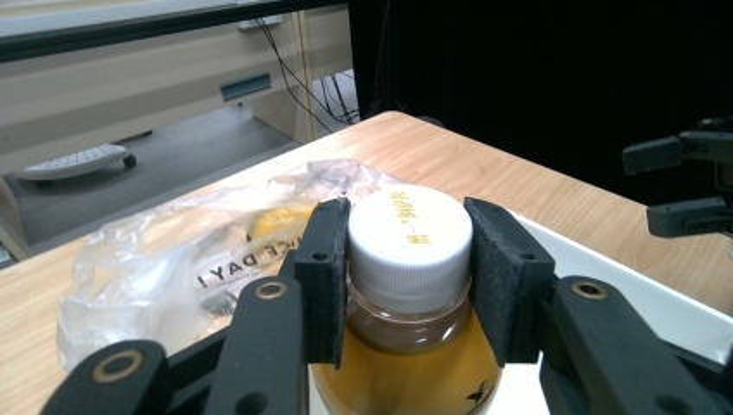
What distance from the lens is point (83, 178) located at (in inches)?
65.22

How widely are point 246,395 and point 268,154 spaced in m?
1.82

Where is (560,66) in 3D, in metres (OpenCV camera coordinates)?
(0.617, -0.450, 1.187)

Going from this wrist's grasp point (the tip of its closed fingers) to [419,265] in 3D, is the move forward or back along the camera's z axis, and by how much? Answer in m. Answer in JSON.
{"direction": "back", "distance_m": 0.039}

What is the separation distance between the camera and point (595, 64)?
3.643 ft

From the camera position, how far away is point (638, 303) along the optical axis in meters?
0.27

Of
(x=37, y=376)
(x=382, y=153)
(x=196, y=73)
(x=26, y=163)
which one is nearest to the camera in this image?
(x=37, y=376)

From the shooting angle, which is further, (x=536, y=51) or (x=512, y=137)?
(x=512, y=137)

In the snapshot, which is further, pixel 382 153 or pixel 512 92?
pixel 512 92

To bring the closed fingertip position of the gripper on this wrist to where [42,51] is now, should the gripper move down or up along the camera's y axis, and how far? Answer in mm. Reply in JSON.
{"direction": "up", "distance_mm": 338}

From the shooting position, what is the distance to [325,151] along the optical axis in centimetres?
58.5

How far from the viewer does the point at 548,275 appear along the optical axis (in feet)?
0.23

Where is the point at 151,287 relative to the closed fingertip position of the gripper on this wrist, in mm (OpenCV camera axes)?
(-173, 53, 170)

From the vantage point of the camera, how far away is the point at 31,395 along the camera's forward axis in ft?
0.95

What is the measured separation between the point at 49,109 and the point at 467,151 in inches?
48.81

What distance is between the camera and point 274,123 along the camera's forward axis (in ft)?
6.50

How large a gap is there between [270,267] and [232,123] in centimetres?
188.2

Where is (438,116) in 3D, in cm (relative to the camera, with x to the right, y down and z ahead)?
(31.9, -40.9, 168.3)

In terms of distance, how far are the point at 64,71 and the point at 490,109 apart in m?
1.42

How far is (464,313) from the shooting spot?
0.08 m

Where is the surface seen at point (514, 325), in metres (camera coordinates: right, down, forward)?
(0.028, 0.023, 0.072)

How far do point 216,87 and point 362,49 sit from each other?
0.58 metres

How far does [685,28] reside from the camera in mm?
928

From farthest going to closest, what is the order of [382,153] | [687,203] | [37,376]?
[382,153], [37,376], [687,203]

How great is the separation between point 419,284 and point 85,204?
72.07 inches

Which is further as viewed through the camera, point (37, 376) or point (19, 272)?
point (19, 272)

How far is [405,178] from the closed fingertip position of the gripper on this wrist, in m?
0.41
